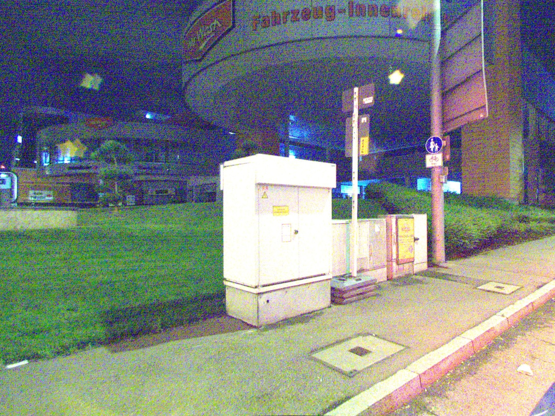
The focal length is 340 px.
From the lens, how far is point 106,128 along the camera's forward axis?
48.7 metres

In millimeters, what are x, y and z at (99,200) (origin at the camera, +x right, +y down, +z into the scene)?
(-6032, -250, 12018)

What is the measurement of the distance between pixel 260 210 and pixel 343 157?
167ft

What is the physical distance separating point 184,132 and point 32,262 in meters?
48.3

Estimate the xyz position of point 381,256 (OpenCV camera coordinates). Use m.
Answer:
(1.88, 0.83, 6.13)

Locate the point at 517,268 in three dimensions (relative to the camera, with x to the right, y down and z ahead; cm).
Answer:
(518, 126, 718)

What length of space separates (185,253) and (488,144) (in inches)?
982

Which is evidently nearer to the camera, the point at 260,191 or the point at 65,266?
the point at 260,191

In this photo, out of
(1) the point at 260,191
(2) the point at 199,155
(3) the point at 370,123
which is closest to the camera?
(1) the point at 260,191

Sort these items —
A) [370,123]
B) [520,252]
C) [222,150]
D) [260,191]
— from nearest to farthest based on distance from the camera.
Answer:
[260,191]
[370,123]
[520,252]
[222,150]

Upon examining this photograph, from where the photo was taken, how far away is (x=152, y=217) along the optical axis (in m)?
10.6

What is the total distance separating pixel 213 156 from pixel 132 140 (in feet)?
43.8

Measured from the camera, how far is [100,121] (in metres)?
48.5

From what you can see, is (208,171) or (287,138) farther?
(208,171)

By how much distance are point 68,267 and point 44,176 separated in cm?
6119

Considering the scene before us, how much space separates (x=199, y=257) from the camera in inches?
256

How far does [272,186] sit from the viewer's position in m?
4.06

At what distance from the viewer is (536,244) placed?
38.3 feet

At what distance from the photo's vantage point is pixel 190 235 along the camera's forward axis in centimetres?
807

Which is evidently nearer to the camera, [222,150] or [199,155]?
[222,150]

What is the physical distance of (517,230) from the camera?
14.6 metres

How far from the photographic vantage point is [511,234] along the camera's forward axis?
44.5ft

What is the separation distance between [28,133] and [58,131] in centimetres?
845
